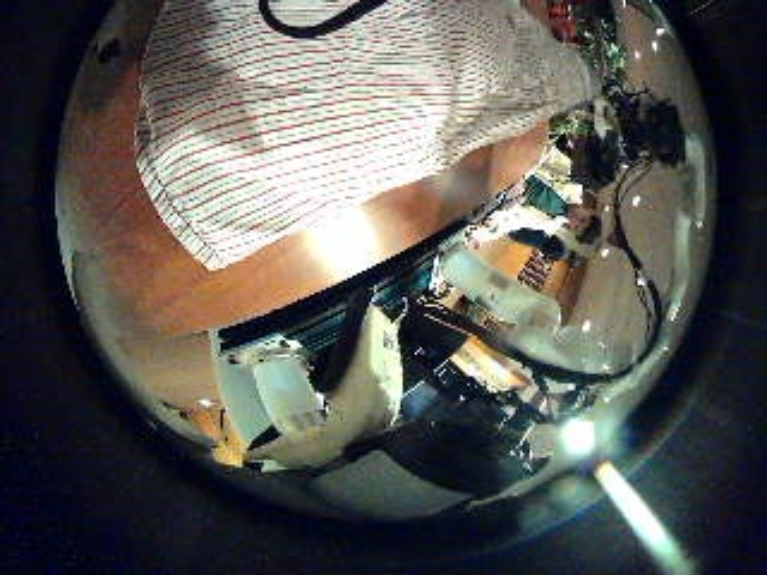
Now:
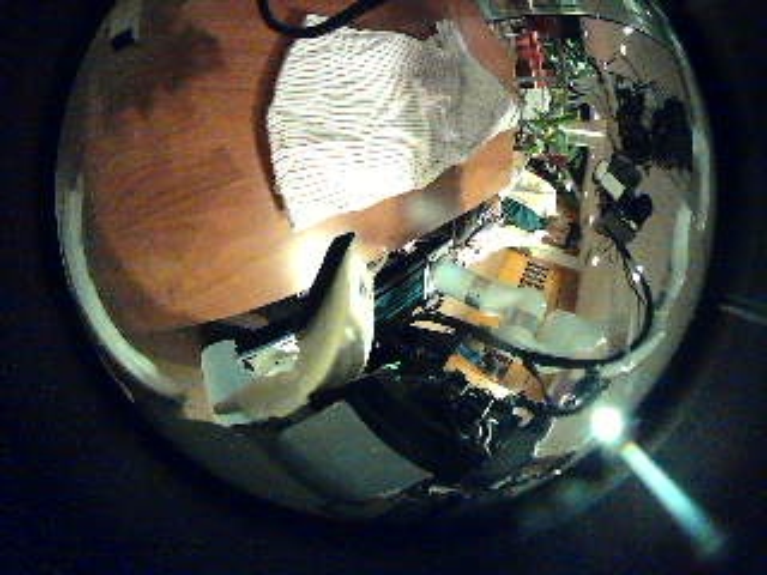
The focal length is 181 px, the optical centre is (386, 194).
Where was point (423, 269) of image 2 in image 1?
[432, 259]
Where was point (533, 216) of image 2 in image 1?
[556, 201]
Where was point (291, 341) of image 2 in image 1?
[277, 339]
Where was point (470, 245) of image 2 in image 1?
[487, 224]
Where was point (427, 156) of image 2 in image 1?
[455, 126]
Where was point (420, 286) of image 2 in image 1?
[428, 276]
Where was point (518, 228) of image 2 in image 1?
[539, 211]
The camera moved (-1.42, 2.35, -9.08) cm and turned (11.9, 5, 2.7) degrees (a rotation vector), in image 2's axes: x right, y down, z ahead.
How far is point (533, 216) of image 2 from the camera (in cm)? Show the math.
In image 1: (556, 201)
Lens distortion: too large to triangulate
Estimated depth ≈ 99.5 cm
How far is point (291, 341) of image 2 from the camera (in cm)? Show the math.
In image 1: (277, 339)
Lens distortion: too large to triangulate
Estimated depth ≈ 22.6 cm
